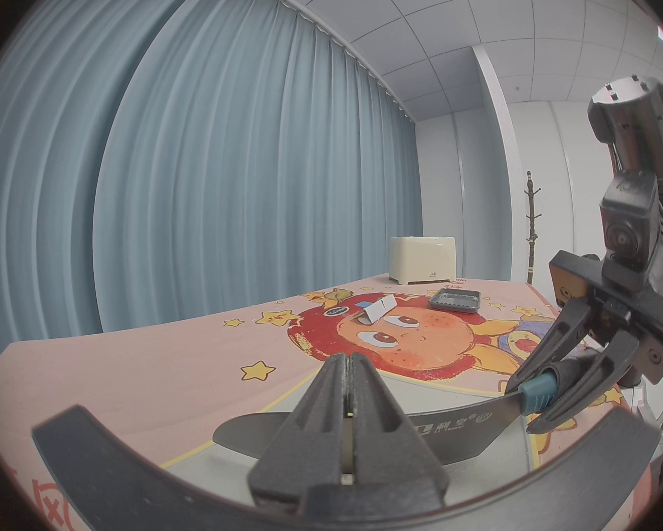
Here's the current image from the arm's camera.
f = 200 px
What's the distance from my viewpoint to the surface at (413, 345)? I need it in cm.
23.8 centimetres.
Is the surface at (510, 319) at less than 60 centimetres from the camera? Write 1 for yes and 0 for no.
1
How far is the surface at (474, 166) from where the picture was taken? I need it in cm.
200.3 centimetres.
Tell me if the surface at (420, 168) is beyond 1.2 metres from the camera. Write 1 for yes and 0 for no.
1
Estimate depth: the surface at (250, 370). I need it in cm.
19.2 centimetres.
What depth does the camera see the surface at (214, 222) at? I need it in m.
0.774 metres.
